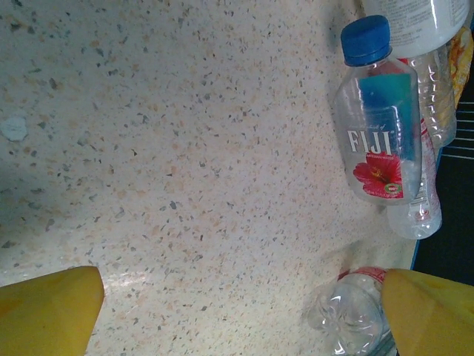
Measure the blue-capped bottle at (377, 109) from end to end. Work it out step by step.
Physical span ≈ 15.5 cm
Opposite edges: (373, 15), (381, 204)
Apparent span = √((381 − 373)² + (204 − 15)²) = 189 px
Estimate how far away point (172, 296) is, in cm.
15.7
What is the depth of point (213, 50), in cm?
14.5
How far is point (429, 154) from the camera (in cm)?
28.1
